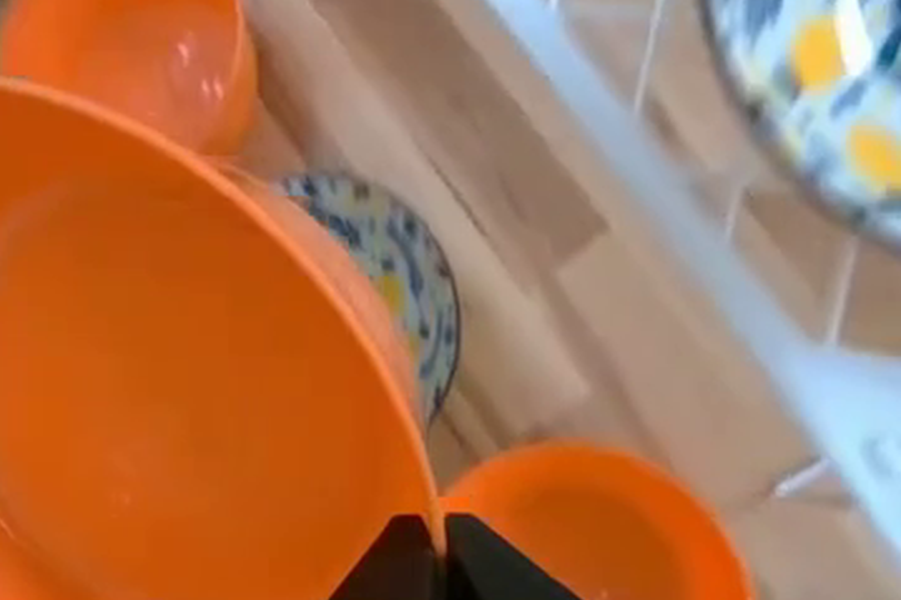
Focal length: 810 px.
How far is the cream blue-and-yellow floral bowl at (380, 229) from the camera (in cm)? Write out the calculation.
Physical span ≈ 8.9 cm
Edges: (331, 171), (456, 369)
Apparent span = sqrt((456 - 331)^2 + (369 - 171)^2) = 234 px
Depth = focal length * physical span / apparent span = 810 * 8.9 / 234 = 30.8 cm
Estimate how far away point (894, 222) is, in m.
0.15
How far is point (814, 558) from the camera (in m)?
0.30
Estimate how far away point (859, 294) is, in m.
0.30
